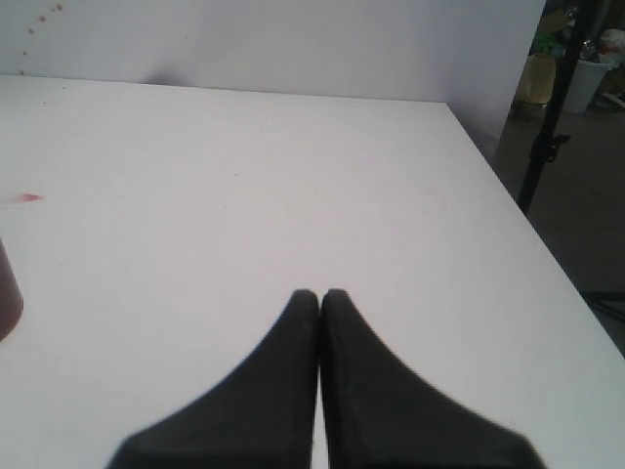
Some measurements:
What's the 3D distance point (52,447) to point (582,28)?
It's about 0.683 m.
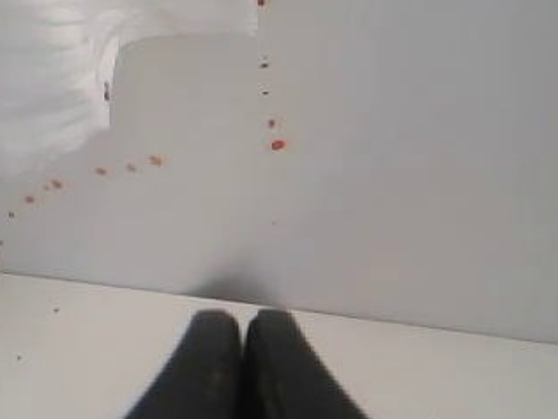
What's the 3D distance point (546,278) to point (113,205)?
It's about 0.307 m.
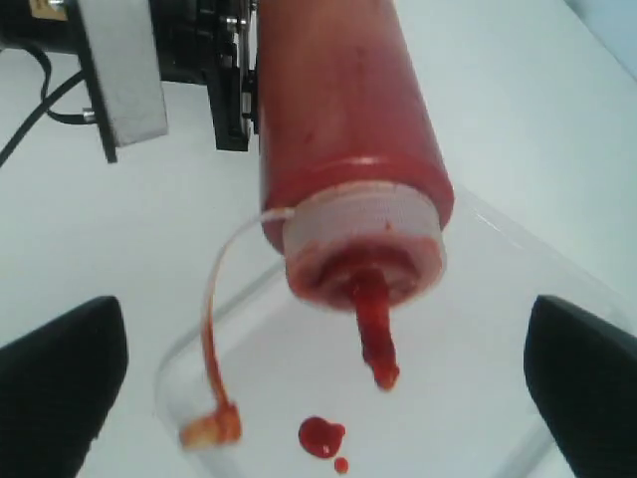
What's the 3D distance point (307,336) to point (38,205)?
It's about 0.237 m.
